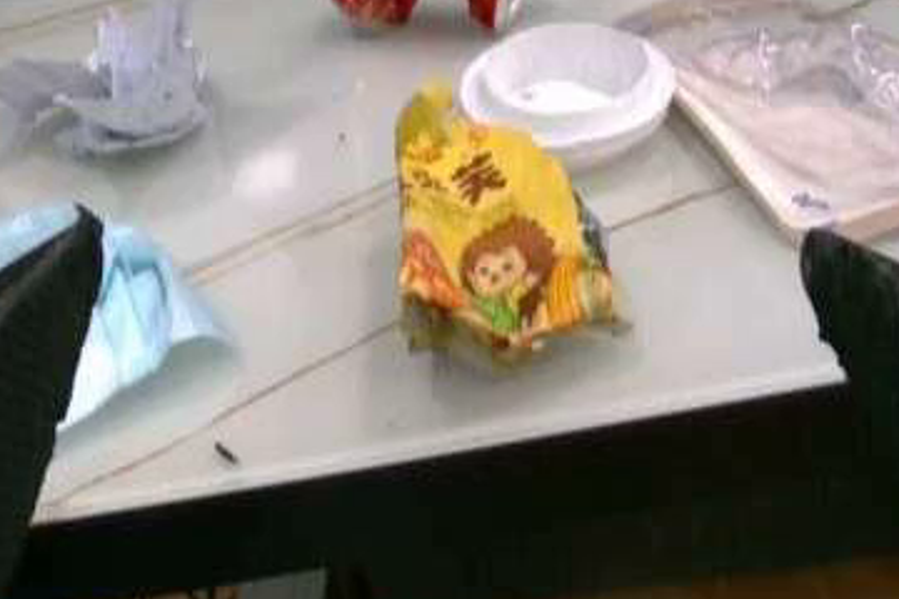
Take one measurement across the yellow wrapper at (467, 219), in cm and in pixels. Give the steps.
Real size ≈ 6.8 cm
Edges: (399, 221), (594, 217)
Size in pixels = √((594 - 399)² + (221 - 217)²) = 195 px
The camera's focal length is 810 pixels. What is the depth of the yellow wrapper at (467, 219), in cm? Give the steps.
Depth = focal length × real size / size in pixels = 810 × 6.8 / 195 = 28.2 cm
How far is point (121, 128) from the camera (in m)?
0.402
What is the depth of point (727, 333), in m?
0.264
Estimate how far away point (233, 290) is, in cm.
32.6
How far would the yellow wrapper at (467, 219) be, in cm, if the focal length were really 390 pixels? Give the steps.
Depth = focal length × real size / size in pixels = 390 × 6.8 / 195 = 13.6 cm
